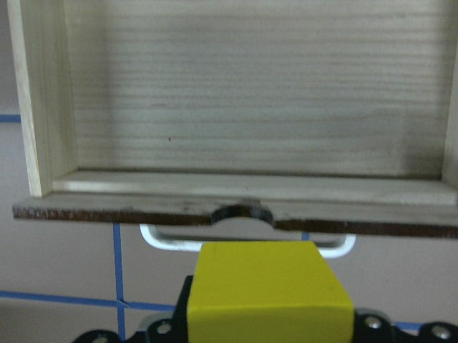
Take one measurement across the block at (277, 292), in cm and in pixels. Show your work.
True span ≈ 5.3 cm
Edges: (190, 292), (346, 292)
Apparent span = 346 - 190 = 156 px
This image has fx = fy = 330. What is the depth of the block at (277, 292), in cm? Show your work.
Depth = focal length × true span / apparent span = 330 × 5.3 / 156 = 11.2 cm
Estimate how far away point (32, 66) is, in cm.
24.7
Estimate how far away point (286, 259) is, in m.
0.135
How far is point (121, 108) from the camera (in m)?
0.280
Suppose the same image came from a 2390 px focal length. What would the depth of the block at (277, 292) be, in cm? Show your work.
Depth = focal length × true span / apparent span = 2390 × 5.3 / 156 = 81.2 cm
